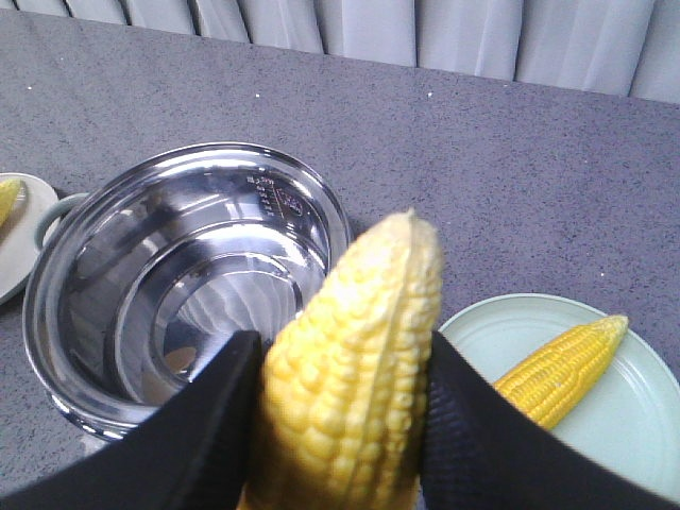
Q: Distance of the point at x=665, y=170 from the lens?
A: 0.54 m.
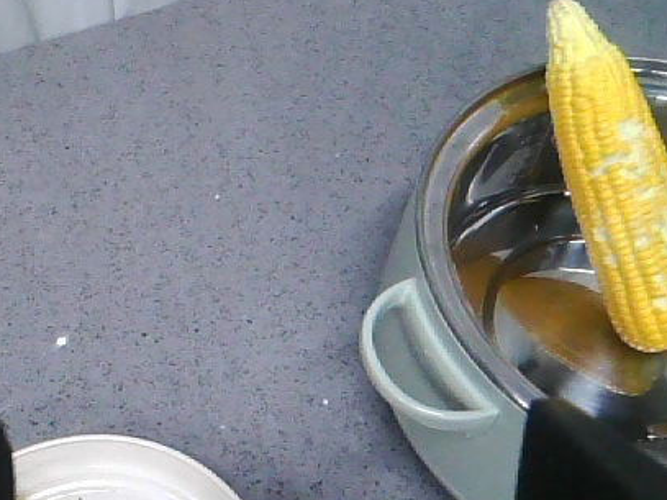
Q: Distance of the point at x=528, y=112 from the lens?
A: 0.42 m.
